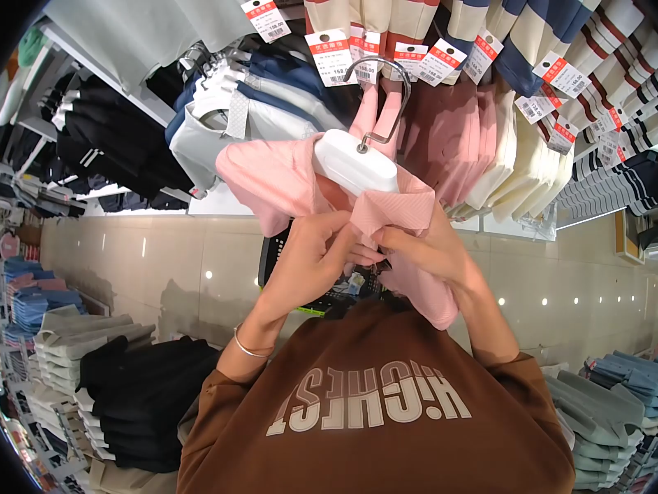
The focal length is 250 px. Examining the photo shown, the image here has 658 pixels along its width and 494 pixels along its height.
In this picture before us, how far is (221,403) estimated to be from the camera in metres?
0.241

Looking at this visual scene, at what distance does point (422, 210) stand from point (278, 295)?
15.8 centimetres

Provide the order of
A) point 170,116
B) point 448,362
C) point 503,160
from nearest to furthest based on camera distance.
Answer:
point 448,362 → point 503,160 → point 170,116

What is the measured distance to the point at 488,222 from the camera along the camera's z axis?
4.039 feet

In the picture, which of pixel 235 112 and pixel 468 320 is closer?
pixel 468 320

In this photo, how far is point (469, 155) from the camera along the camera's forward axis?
446 millimetres

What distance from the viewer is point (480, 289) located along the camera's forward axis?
0.236m

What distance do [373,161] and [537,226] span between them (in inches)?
60.53

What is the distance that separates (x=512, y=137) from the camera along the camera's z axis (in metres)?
0.410

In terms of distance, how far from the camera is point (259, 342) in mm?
275

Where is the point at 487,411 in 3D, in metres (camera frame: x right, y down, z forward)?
(0.152, 0.159, 0.169)

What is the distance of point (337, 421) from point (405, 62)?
0.447 meters

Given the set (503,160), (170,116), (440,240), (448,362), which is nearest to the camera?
(440,240)

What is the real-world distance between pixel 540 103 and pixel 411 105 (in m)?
0.620

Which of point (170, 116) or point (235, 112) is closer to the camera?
point (235, 112)

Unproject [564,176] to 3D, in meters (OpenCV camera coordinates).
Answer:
(0.598, -0.188, 0.412)

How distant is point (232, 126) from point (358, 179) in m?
0.410

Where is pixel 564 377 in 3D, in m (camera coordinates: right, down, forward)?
(1.258, 0.698, 0.756)

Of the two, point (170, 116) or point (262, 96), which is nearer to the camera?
point (262, 96)

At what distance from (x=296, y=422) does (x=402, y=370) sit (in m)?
0.120

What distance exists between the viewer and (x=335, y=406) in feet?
0.648

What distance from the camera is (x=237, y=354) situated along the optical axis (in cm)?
28.0

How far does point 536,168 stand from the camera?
413mm
